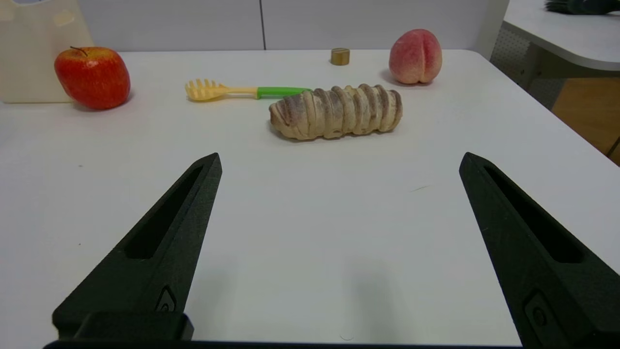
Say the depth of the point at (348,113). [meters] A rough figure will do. roughly 0.33 m
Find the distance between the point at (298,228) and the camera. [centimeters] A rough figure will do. roughly 25 cm
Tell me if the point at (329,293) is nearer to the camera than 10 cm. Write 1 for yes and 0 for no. 0
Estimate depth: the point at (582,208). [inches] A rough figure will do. roughly 10 in
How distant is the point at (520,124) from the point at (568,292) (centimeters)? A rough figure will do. roughly 37 cm
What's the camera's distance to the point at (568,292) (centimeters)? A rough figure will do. roughly 6 cm
